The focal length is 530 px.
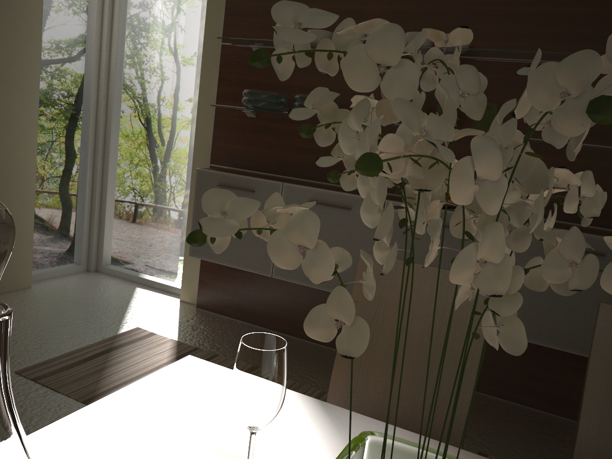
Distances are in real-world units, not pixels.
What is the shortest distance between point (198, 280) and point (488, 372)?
2.03m

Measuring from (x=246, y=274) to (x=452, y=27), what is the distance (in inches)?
78.6

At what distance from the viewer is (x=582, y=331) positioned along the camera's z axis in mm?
2467

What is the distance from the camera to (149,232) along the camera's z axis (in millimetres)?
4169

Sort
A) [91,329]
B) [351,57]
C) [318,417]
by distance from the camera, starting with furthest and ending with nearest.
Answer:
[91,329], [318,417], [351,57]

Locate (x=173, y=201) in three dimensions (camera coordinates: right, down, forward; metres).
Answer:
(-1.01, -0.21, 4.03)

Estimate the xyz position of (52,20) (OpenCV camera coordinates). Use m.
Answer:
(-1.78, -1.47, 3.71)

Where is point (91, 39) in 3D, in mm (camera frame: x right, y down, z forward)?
(-1633, -1446, 4039)

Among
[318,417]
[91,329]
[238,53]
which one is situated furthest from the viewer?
[238,53]

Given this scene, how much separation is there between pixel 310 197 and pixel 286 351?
2.32m

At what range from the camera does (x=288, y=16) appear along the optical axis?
1.05ft

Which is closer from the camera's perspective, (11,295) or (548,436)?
(548,436)

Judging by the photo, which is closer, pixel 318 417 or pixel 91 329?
pixel 318 417

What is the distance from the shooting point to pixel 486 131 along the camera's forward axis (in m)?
2.70

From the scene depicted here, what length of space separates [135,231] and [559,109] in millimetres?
4245

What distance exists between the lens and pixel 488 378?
9.87 feet

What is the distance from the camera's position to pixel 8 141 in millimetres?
3459

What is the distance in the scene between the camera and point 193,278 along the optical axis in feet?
12.7

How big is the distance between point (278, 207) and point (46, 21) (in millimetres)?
4017

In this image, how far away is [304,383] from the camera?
9.44 feet

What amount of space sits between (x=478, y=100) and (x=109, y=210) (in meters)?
4.32

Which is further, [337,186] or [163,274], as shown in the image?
[163,274]

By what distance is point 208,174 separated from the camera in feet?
10.7
